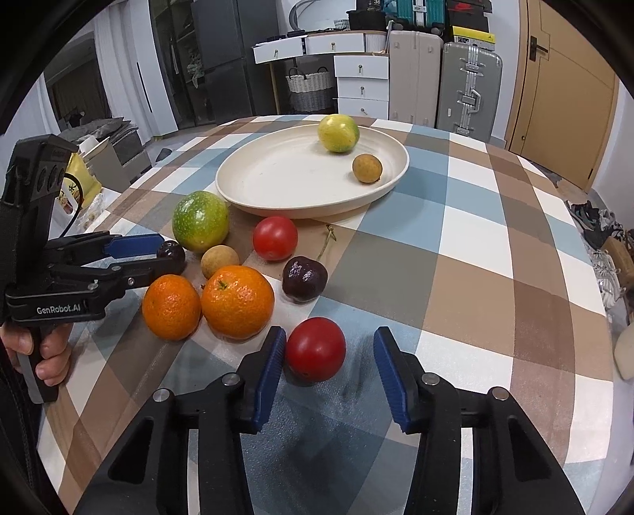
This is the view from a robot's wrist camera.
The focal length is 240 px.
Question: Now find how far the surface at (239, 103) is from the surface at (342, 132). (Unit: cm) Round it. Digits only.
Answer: 195

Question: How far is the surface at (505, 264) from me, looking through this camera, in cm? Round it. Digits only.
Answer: 15

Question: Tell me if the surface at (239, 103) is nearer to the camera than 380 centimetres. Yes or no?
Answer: Yes.

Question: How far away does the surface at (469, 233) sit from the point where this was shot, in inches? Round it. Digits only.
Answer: 7

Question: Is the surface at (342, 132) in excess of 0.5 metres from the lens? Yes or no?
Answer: No.

